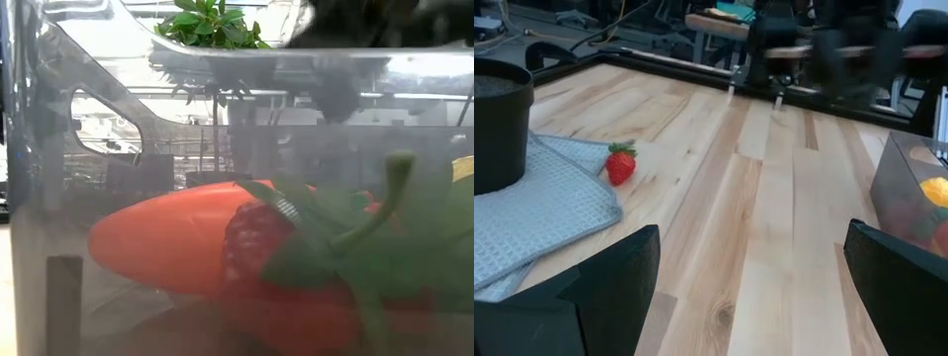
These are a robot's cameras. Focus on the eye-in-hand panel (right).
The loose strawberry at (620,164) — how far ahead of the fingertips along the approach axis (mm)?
248 mm
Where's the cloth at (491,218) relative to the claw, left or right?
left
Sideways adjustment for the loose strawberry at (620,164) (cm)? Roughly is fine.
12 cm to the left
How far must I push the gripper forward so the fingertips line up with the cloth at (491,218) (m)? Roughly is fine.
0.15 m
